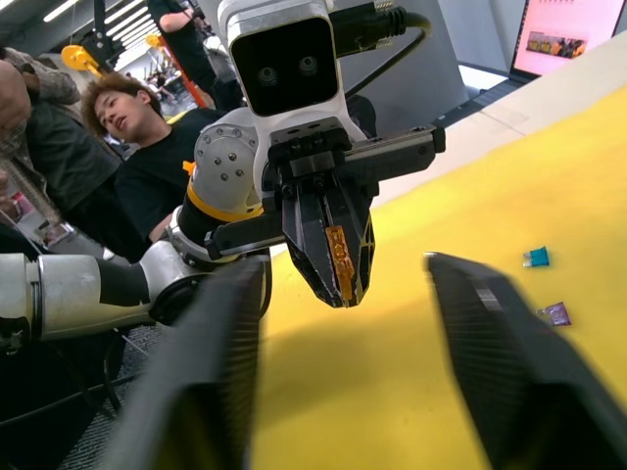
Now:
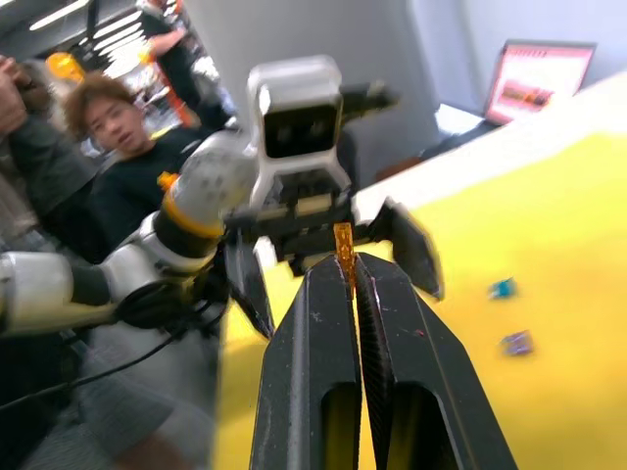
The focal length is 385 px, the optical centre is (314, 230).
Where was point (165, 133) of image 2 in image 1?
[180, 118]
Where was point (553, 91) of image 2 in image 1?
[583, 39]
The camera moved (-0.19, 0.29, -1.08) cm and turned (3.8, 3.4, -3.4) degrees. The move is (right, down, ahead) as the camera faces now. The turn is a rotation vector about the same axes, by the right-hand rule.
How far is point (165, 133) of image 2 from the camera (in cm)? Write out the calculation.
Match in image 1: (180, 118)
Lens distortion: small
With the camera's turn undone = (180, 118) rotated by (-3.8, -3.4, 3.4) degrees = (163, 135)
Shift in x = 163 - 165 = -2 px, too small to triangulate
Depth by eye ≈ 103.0 cm
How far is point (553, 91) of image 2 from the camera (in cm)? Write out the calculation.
Match in image 1: (583, 39)
Lens distortion: small
With the camera's turn undone = (583, 39) rotated by (-3.8, -3.4, 3.4) degrees = (553, 91)
Shift in x = 553 - 553 = 0 px, too small to triangulate
Depth by eye ≈ 100.1 cm
